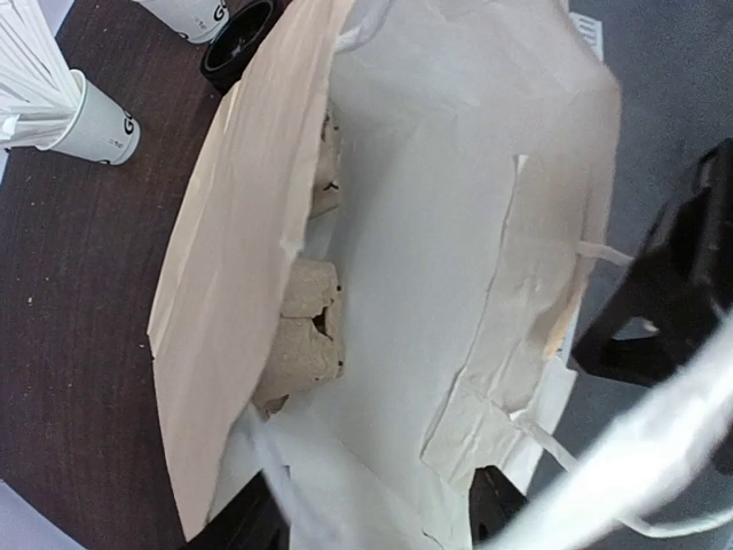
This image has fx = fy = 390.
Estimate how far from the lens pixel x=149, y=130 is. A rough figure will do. About 0.37m
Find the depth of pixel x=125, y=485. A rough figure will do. About 0.36m
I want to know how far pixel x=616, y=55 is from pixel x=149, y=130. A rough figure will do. About 0.53m
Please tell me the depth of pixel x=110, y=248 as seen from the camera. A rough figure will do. About 0.37m
